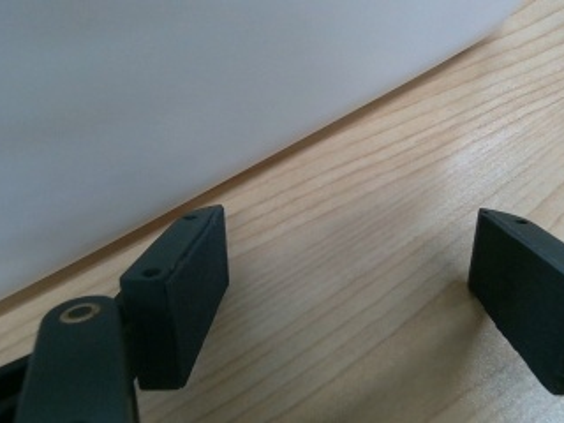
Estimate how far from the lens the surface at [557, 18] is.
15.7 centimetres
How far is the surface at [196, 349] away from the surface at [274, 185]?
6.1 centimetres
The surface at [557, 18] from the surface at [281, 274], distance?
16.5 centimetres
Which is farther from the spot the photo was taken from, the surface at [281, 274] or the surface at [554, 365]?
the surface at [281, 274]
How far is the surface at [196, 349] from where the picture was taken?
7.4 centimetres
